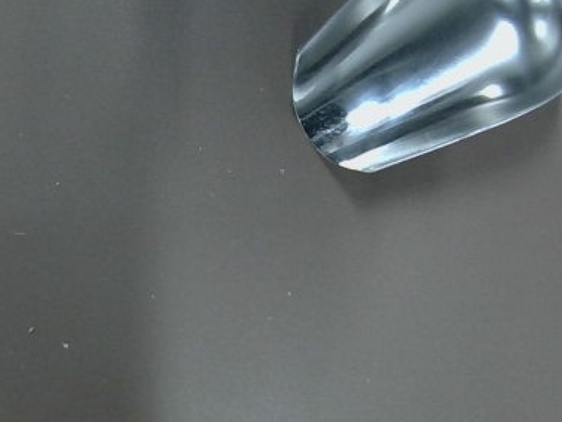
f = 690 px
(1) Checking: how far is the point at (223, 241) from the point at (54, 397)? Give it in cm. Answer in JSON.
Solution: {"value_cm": 11.9}
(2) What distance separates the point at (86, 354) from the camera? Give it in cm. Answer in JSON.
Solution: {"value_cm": 34.5}
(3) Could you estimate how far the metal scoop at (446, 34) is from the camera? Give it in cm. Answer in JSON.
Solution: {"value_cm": 33.1}
